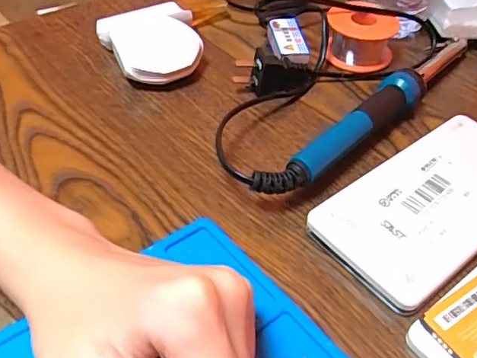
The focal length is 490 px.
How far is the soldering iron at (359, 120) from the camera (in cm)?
31.1
